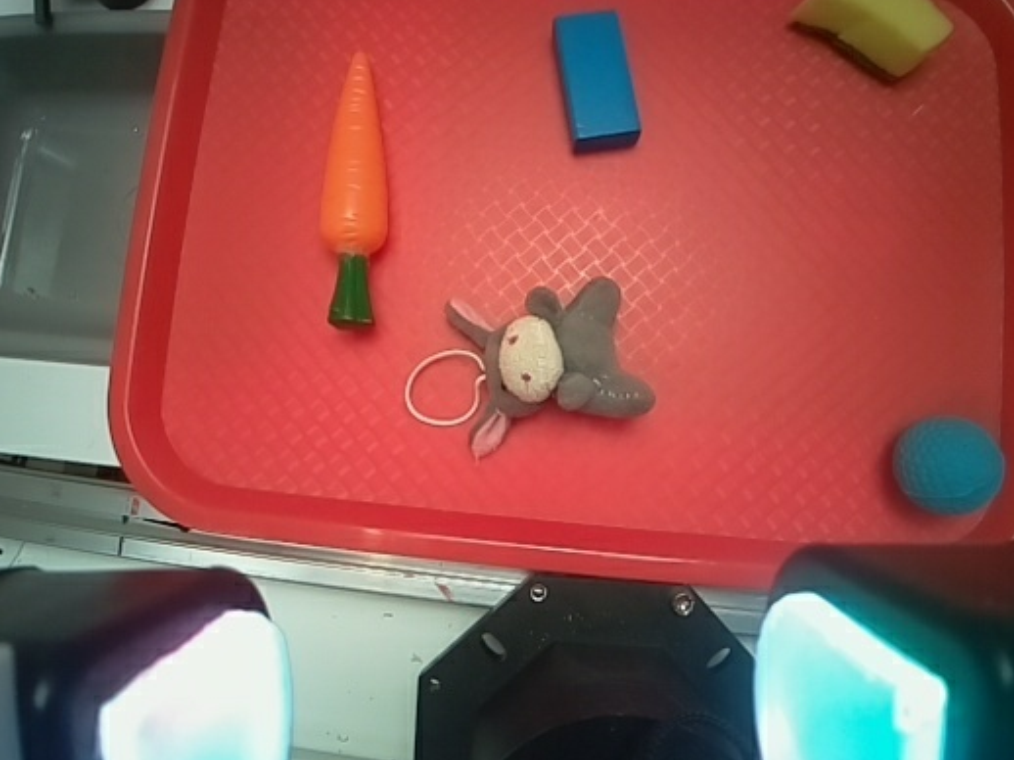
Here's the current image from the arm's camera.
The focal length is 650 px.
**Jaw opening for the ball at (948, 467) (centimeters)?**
4.1 cm wide.

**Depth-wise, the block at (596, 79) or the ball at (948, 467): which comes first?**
I'd say the ball.

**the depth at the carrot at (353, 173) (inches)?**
Depth: 10.7 in.

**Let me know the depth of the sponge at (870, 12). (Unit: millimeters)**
Approximately 270 mm.

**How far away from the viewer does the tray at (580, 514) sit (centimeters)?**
The depth is 27.6 cm.

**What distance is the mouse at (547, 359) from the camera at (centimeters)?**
Its depth is about 24.1 cm.

